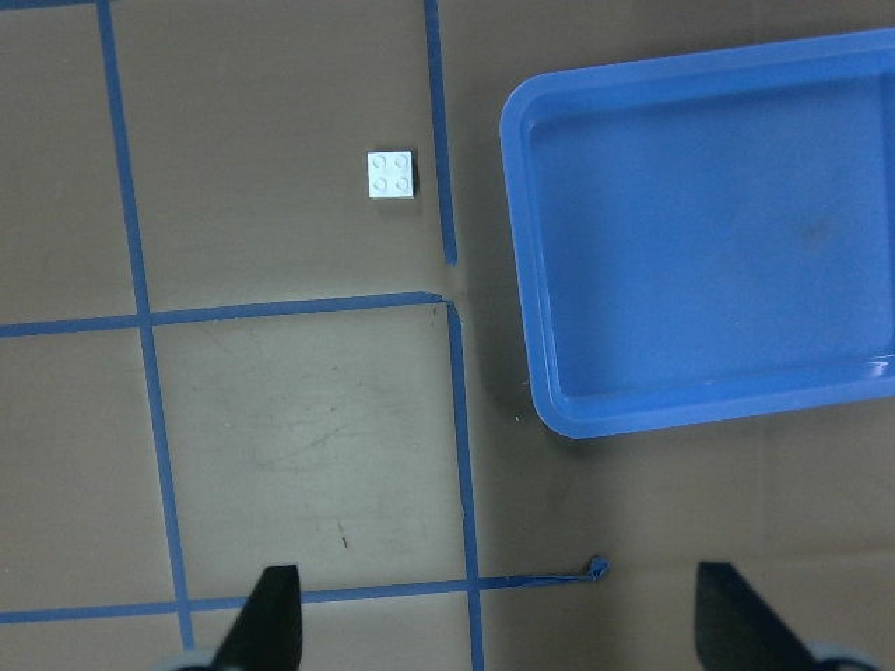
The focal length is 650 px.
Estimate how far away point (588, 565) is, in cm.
53.7
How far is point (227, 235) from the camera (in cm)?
50.0
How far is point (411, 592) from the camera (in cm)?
53.9
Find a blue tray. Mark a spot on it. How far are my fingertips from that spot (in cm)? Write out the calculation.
Where the fingertips would meet: pixel (501, 570), depth ≈ 16.0 cm
Blue tray: pixel (701, 196), depth ≈ 49.8 cm
Ahead = object depth - fingertip depth = 49.8 - 16.0 = 33.8 cm
Right of the fingertips ≈ 17.9 cm
Down from the fingertips ≈ -16.6 cm
Total distance = √(ahead² + right² + down²) = √(33.8² + 17.9² + (-16.6)²) = 41.7 cm
